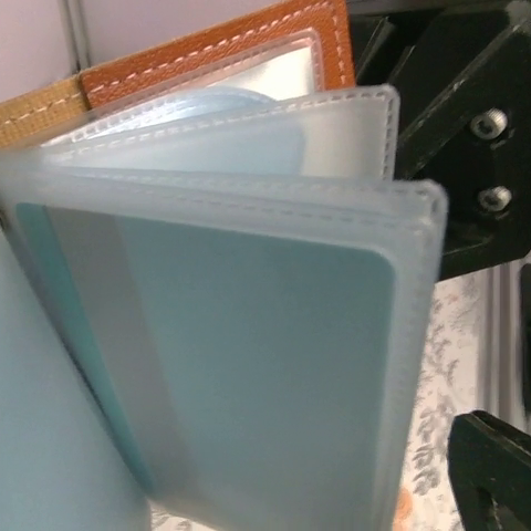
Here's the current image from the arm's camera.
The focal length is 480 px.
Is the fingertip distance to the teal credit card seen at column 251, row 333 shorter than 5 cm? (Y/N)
Y
